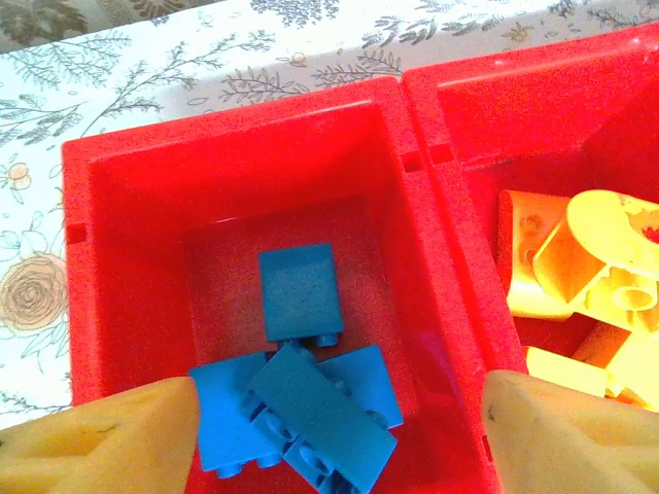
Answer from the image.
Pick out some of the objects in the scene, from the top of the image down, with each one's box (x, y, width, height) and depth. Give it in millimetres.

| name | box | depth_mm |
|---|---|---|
| red plastic bin | [403, 24, 256, 346] | 181 |
| red plastic bin | [64, 78, 434, 416] | 188 |
| yellow toy block | [498, 190, 161, 148] | 136 |
| blue toy block | [258, 243, 86, 104] | 166 |
| yellow toy block | [574, 323, 85, 88] | 156 |
| blue toy block | [246, 345, 150, 149] | 143 |
| blue toy block | [317, 346, 87, 83] | 158 |
| yellow toy block | [524, 347, 84, 50] | 156 |
| blue toy block | [189, 353, 92, 126] | 153 |

